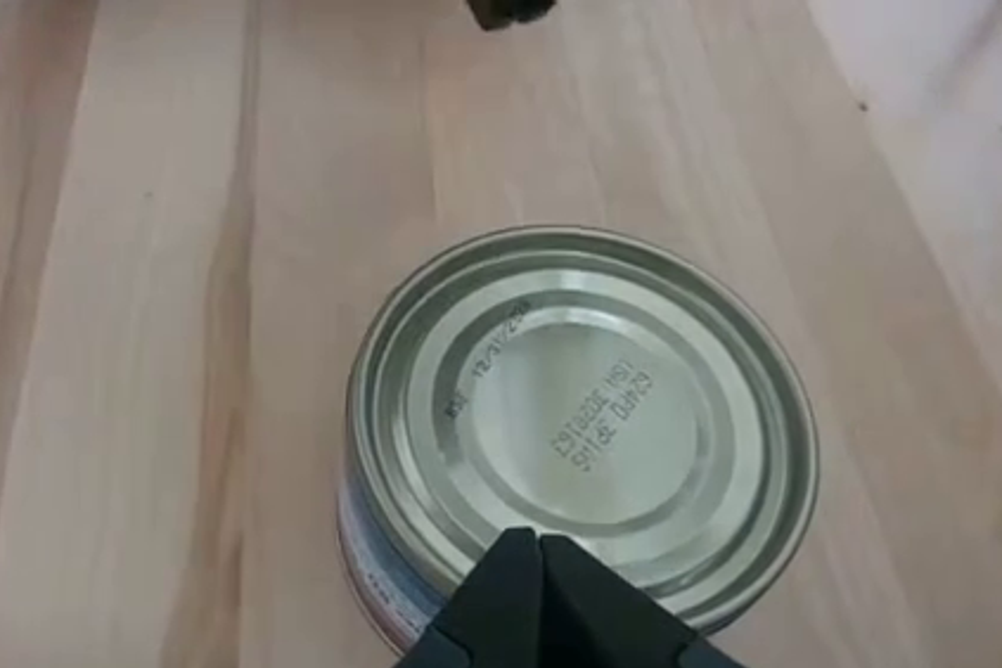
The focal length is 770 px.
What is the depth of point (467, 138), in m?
0.181
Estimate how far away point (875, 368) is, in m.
0.169
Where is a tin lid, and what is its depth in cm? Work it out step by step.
Pixel: (579, 406)
Opposite edges: (352, 389), (817, 453)
Apparent size = √((817 - 352)² + (453 - 389)²) = 469 px
True size ≈ 7.6 cm
Depth = focal length × true size / apparent size = 770 × 7.6 / 469 = 12.5 cm
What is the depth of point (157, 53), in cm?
17.9
